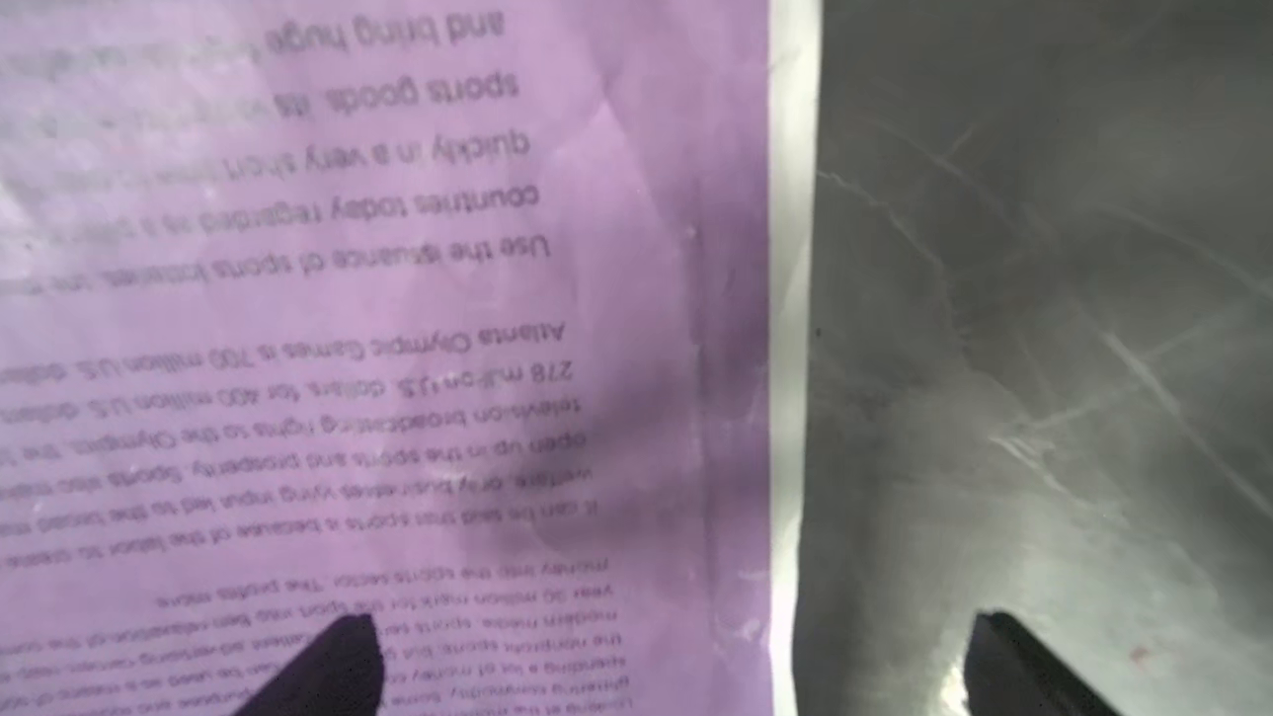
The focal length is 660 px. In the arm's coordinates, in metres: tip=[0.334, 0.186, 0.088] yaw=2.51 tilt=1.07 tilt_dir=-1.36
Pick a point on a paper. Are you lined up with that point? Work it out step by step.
Paper: pixel (245, 51)
Going straight down, the gripper lands at: (956, 567)
Error right in the image ≈ -0.009 m
Error up in the image ≈ 0.073 m
Image right, in the arm's axes = (cos(yaw), sin(yaw)) = (cos(2.51), sin(2.51)) = (-0.807, 0.590)
Image up, in the arm's axes = (-sin(yaw), cos(yaw)) = (-0.590, -0.807)
Move = error right × image right + error up × image up = -0.009 × (-0.807, 0.590) + 0.073 × (-0.590, -0.807) = (-0.036, -0.064) m
Target = tip + move = (0.334, 0.186) + (-0.036, -0.064) = (0.298, 0.122) m
Distance to move = √((-0.036)² + (-0.064)²) = 0.073 m
Lined up (within 0.02 m)? 0.073 ≥ 0.02, so no
